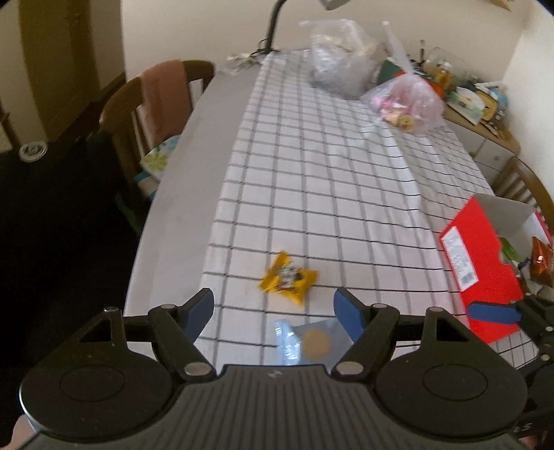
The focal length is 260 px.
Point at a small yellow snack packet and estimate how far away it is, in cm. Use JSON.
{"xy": [288, 278], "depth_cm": 27.6}
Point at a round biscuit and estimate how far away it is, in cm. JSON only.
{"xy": [309, 340], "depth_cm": 24.0}
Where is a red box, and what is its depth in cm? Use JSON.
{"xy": [479, 266], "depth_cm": 28.3}
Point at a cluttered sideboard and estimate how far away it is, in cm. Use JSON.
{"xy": [477, 103], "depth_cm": 71.7}
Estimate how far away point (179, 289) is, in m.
0.272
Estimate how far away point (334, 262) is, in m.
0.323
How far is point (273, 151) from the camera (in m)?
0.440
